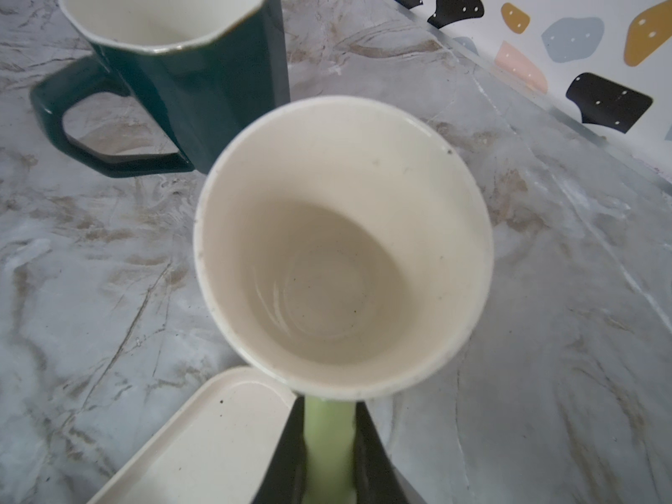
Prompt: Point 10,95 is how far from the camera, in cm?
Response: 22.6 cm

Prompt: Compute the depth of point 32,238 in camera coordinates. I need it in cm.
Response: 19.1 cm

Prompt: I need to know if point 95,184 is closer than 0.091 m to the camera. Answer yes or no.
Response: no

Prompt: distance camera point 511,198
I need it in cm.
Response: 21.3 cm

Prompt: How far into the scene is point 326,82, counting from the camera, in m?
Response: 0.239 m

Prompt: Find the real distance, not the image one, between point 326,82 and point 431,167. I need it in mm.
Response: 192 mm

